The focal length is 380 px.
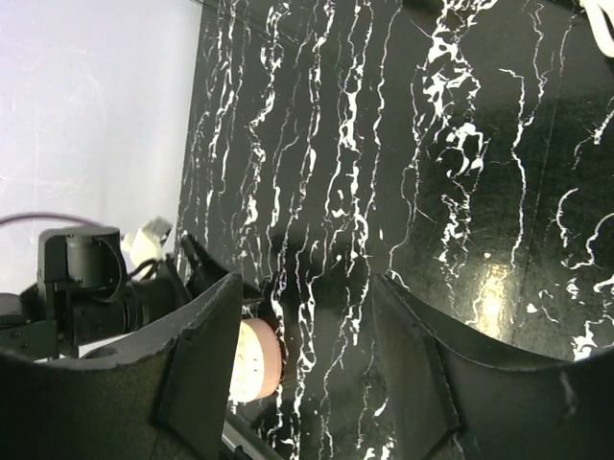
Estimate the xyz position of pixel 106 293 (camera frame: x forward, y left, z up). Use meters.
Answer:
(0.354, 0.194, -0.057)

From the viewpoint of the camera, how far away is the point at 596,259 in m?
0.24

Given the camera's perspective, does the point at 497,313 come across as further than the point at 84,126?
No

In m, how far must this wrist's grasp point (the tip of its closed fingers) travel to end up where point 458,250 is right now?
0.20

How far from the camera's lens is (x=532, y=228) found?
0.27 metres

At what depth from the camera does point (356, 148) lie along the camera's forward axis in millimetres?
394

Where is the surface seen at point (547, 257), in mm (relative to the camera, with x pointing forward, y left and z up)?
(262, -167, -16)

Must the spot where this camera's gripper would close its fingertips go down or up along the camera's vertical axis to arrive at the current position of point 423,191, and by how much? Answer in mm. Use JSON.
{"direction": "up", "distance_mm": 58}

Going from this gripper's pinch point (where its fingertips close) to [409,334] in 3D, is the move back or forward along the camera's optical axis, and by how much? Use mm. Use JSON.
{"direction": "back", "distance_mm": 54}

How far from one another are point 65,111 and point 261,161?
14.26 inches

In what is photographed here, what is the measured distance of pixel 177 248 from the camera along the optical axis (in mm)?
696

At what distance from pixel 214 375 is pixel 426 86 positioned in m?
0.32

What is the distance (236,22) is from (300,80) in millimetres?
211

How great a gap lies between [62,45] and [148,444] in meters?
0.72

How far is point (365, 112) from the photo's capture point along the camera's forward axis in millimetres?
388

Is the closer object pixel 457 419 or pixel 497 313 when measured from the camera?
pixel 457 419

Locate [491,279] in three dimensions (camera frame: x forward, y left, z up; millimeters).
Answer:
(289, -140, -35)

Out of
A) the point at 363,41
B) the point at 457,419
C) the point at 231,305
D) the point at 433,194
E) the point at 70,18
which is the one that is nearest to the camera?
the point at 457,419

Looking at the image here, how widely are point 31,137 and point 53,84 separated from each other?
9.1 cm

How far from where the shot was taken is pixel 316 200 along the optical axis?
0.43 metres

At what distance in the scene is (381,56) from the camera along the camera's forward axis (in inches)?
14.79

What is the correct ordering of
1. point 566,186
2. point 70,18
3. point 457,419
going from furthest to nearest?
1. point 70,18
2. point 566,186
3. point 457,419

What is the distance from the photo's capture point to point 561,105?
260mm

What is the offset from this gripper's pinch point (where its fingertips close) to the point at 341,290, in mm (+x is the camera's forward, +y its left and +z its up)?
(251, -34, -41)

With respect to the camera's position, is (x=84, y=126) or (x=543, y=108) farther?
(x=84, y=126)

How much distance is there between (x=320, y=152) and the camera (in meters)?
0.43

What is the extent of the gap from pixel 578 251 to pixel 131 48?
2.384ft
